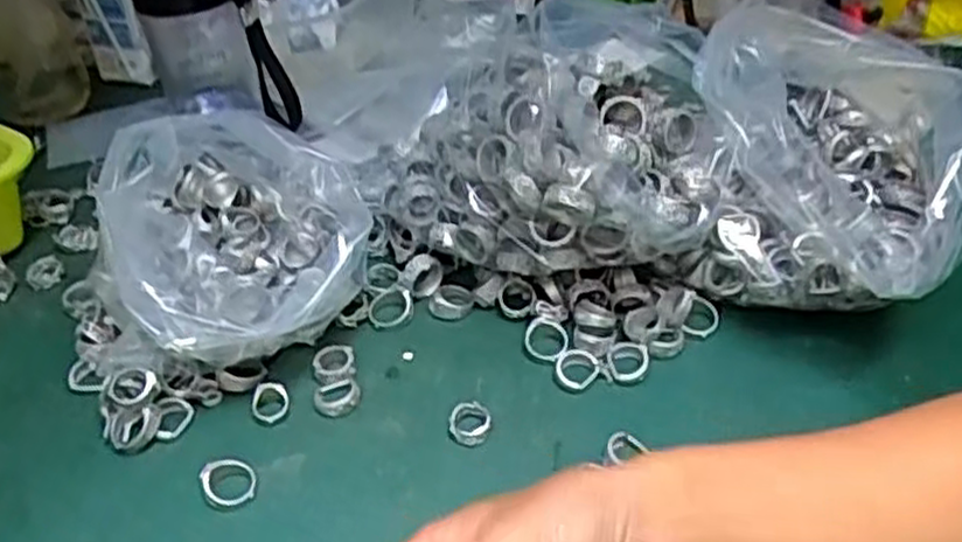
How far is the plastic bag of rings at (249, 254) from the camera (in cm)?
49.9
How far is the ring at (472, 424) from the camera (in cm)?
46.3
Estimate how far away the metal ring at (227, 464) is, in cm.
44.3
